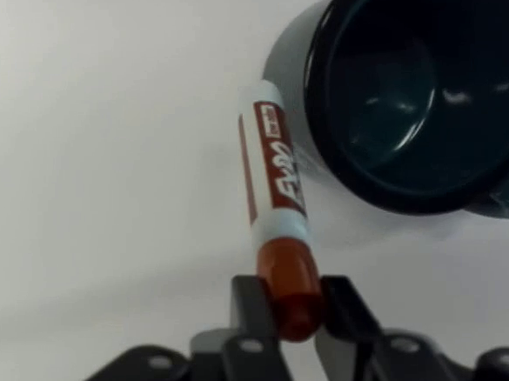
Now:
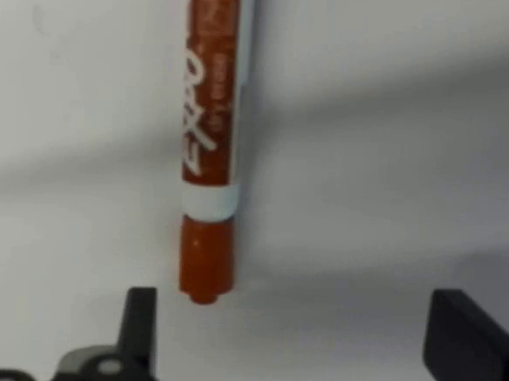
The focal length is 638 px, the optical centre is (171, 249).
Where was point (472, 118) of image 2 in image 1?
[221, 282]
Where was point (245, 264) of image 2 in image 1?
hidden
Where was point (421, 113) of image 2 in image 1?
[194, 281]
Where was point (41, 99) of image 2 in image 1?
out of view
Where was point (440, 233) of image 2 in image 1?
hidden
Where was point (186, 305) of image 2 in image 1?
out of view
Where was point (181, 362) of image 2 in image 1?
out of view
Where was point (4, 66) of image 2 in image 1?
out of view
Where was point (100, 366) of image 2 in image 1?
on the gripper
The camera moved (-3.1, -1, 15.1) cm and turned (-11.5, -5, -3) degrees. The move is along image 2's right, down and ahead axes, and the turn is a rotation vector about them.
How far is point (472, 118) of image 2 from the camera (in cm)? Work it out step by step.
Same point in image 1: (221, 282)
Lens distortion: small
With the camera's turn undone = (221, 282) rotated by (11.5, 5, 3) degrees = (280, 157)
Disparity in x = 280 - 472 = -192 px
Pixels from centre = 280 - 171 = 109 px
Depth = (focal length · move right - pixels from centre · move ahead) / disparity = (638 · (-3.1) - 109 · 15.1) / (-192) = (-1977.8 - 1645.9) / (-192) = -3623.7 / (-192) = 18.9 cm
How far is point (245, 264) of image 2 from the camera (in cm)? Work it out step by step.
Same point in image 1: hidden, so can't triangulate
Depth ≈ 20.8 cm
